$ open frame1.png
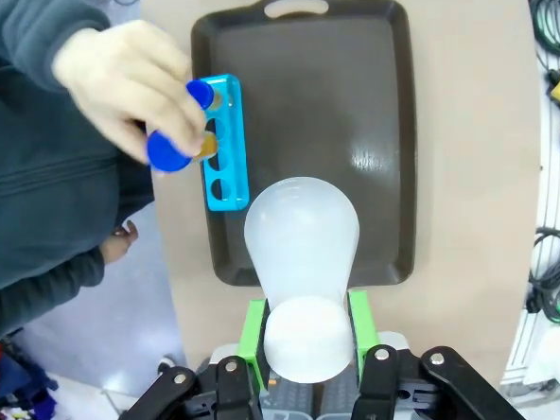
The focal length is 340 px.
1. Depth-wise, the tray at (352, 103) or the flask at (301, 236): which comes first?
The flask.
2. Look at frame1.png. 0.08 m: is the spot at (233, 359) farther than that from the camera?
Yep.
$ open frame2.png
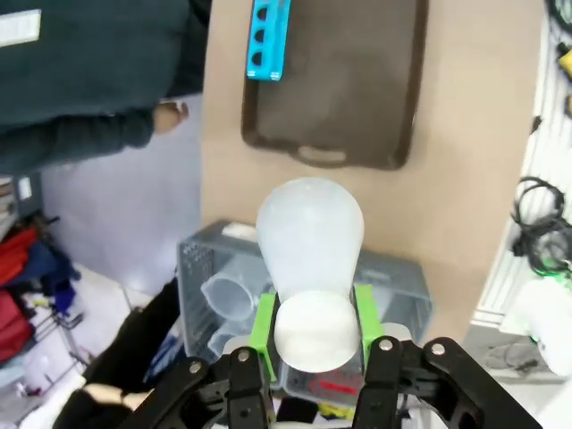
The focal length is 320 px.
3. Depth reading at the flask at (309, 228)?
Approximately 0.186 m.
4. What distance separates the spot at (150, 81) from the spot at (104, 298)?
Approximately 2.429 m.
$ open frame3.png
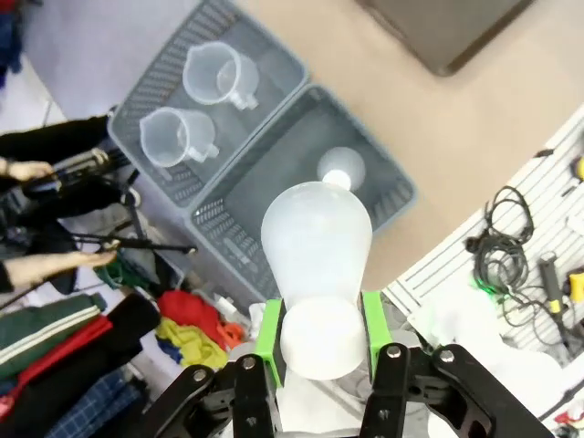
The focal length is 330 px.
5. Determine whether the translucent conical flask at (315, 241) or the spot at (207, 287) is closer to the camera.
The translucent conical flask at (315, 241).
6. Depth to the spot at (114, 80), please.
Approximately 1.565 m.
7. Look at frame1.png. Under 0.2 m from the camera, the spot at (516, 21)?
Nope.
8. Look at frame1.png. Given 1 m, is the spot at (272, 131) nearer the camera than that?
Yep.
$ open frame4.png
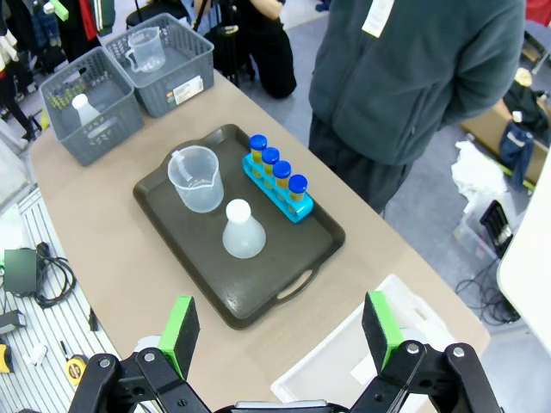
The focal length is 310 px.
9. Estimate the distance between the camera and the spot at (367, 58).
Approximately 0.569 m.
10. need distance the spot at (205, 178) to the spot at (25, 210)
Approximately 0.681 m.
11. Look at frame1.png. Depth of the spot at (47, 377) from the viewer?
Approximately 2.039 m.
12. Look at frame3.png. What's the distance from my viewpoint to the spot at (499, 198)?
Approximately 0.653 m.
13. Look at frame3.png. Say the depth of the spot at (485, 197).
Approximately 0.540 m.
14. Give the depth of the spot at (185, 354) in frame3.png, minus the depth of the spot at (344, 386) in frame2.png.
0.996 m.
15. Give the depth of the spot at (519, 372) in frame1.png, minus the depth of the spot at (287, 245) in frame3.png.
0.448 m.
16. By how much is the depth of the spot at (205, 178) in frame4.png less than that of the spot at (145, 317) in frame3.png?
0.782 m.
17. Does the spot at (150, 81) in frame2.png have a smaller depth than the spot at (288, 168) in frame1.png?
Nope.
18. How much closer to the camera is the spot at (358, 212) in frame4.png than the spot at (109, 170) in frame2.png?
1.229 m.
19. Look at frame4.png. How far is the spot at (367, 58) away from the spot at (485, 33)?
Approximately 0.253 m.
